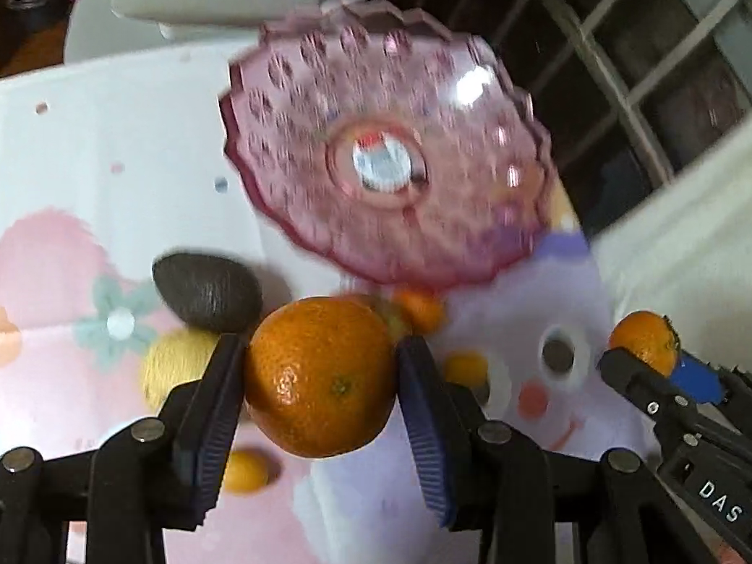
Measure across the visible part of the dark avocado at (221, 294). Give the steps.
Physical size ≈ 7.2 cm
Endpoints: (155, 284), (262, 301)
Size in the image = √((262 - 155)² + (301 - 284)²) = 108 px
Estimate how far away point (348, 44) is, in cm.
38.5
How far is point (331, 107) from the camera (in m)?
0.393
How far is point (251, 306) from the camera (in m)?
0.278
